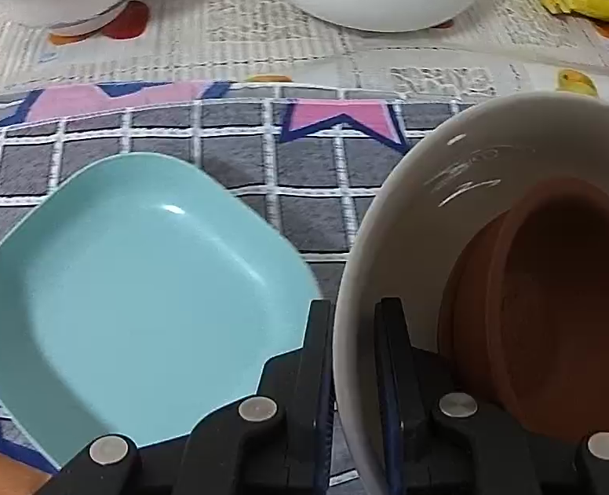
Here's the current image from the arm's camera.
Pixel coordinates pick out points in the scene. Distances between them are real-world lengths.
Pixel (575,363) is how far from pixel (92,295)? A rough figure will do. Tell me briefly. I get 20cm.
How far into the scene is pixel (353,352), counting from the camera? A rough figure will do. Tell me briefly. 10cm or so.
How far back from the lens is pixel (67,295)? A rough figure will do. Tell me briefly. That's 21cm.
